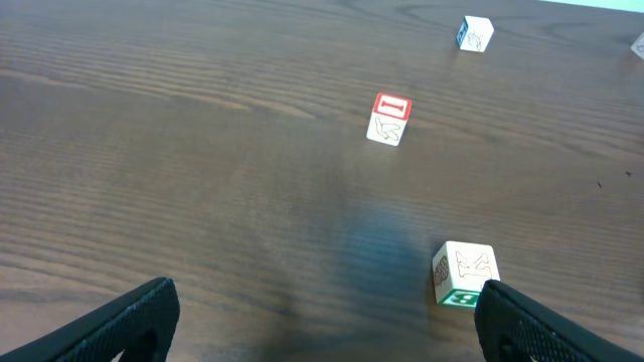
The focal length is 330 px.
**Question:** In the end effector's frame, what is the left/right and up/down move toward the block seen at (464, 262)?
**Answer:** Right 8.5 cm / down 5.8 cm.

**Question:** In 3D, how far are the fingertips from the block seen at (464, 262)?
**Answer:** 13.3 cm.

